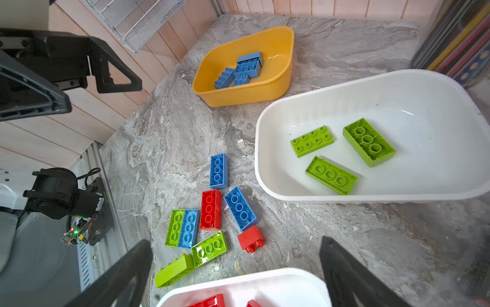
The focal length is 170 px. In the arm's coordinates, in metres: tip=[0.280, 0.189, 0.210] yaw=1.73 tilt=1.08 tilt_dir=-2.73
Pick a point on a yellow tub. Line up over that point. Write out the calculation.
Yellow tub: pixel (265, 92)
Where the gripper would land: (287, 257)
Gap right in the picture ~ 0.006 m (measured parallel to the ground, though from here the point appears left of the landing spot)
Gap up in the picture ~ 0.279 m
Picture right, in the arm's axes = (cos(yaw), sin(yaw)) = (cos(1.73), sin(1.73)) = (-0.159, 0.987)
Picture up, in the arm's axes = (-sin(yaw), cos(yaw)) = (-0.987, -0.159)
Move = gap right * picture right + gap up * picture up = 0.006 * (-0.159, 0.987) + 0.279 * (-0.987, -0.159) = (-0.276, -0.038) m
New position = tip + move = (0.280, 0.189) + (-0.276, -0.038) = (0.004, 0.151) m
Distance to move = sqrt((-0.276)**2 + (-0.038)**2) = 0.279 m
Lined up before the move (within 0.02 m)? 0.279 >= 0.02, so no
